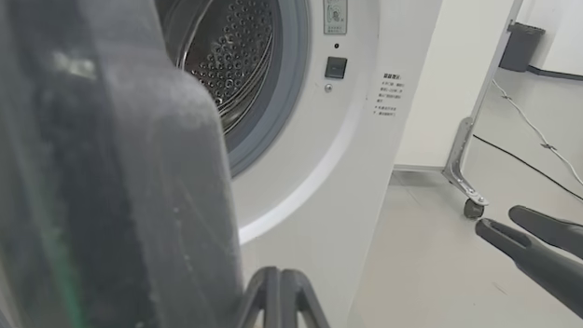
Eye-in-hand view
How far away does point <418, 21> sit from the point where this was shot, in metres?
About 0.476 m.
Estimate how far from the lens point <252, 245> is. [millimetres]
It's 541 mm away.
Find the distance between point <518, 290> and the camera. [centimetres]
Close to 98.5 cm.
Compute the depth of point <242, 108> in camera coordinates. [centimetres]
The depth is 53.9 cm.
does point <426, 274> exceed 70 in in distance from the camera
No.
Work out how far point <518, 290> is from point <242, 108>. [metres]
About 0.799 m, straight-line.
